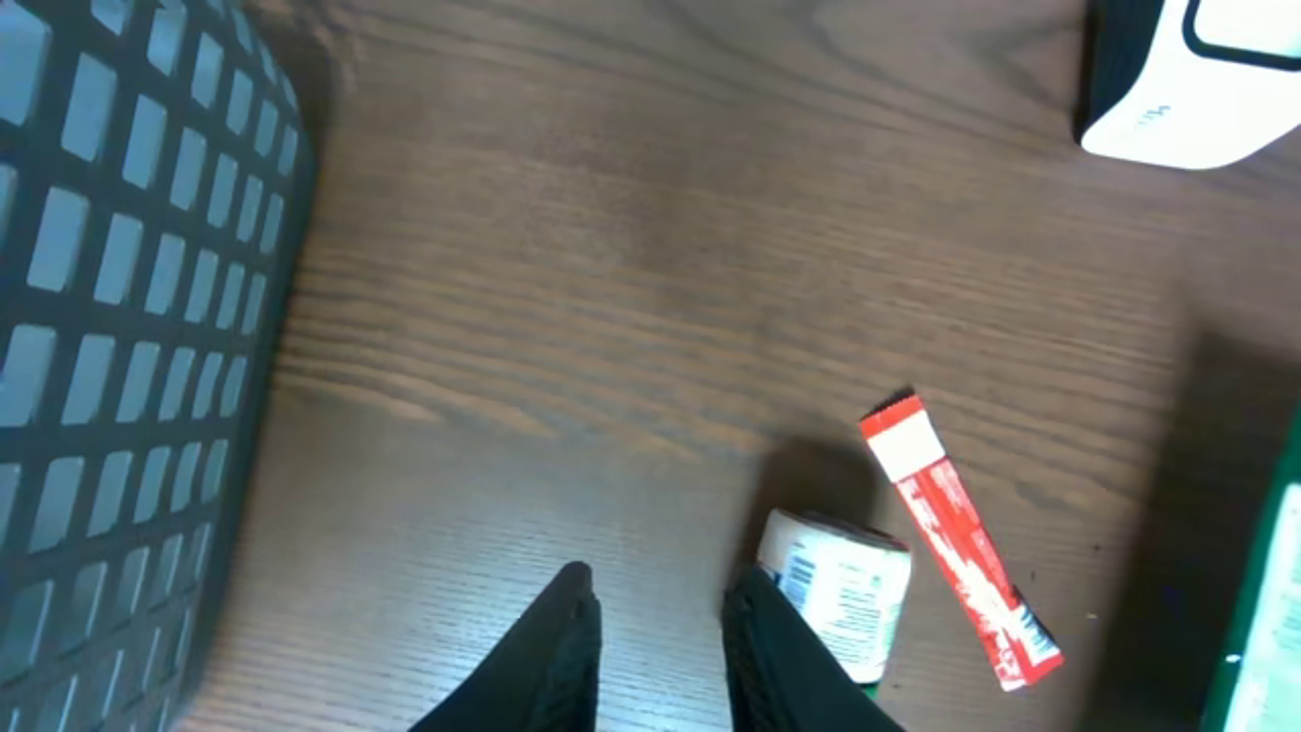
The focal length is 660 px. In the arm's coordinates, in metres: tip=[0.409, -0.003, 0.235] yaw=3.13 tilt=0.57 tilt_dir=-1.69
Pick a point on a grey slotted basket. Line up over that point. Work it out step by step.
Grey slotted basket: at (155, 155)
Going straight down, the gripper lands at: (618, 484)
Offset right in the image ≈ -0.147 m
Offset up in the image ≈ 0.108 m
Image right, in the arm's axes = (cos(yaw), sin(yaw)) = (cos(3.13), sin(3.13)) = (-1.000, 0.012)
Image up, in the arm's axes = (-sin(yaw), cos(yaw)) = (-0.012, -1.000)
Move = offset right × image right + offset up × image up = -0.147 × (-1.000, 0.012) + 0.108 × (-0.012, -1.000) = (0.146, -0.110) m
New position = tip + move = (0.409, -0.003) + (0.146, -0.110) = (0.555, -0.113) m
Distance to move = √(0.146² + (-0.110)²) = 0.183 m
Already lined up (within 0.02 m)? 0.183 ≥ 0.02, so no
